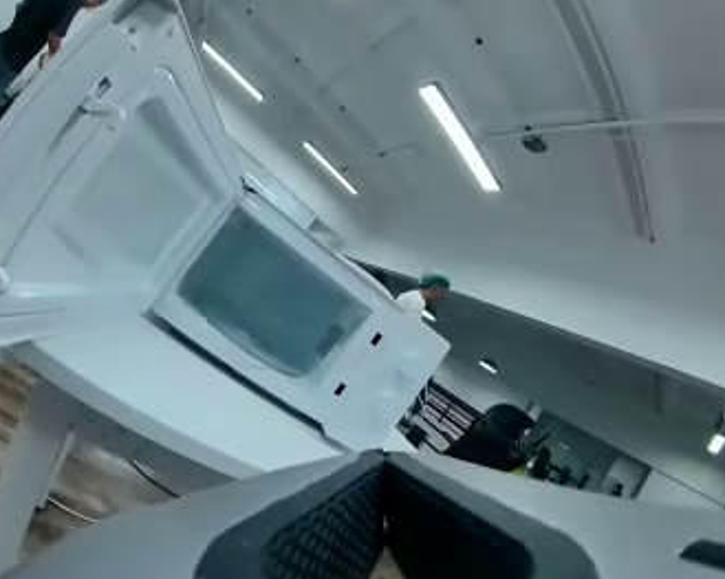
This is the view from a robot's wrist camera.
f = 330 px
**Question:** what is distance of the spot at (208, 406) to the camera
[1] 0.09 m
[2] 0.23 m
[3] 0.37 m
[4] 0.14 m
**Answer:** 3

**Question:** I'd like to know the distance between the spot at (644, 113) and the spot at (111, 348).
[1] 3.07 m
[2] 6.07 m
**Answer:** 1

**Question:** what is distance of the spot at (565, 150) to the camera
[1] 2.60 m
[2] 1.27 m
[3] 0.62 m
[4] 0.31 m
**Answer:** 1

**Question:** Checking: how far is the spot at (644, 113) from my camera right now?
[1] 1.79 m
[2] 0.83 m
**Answer:** 1

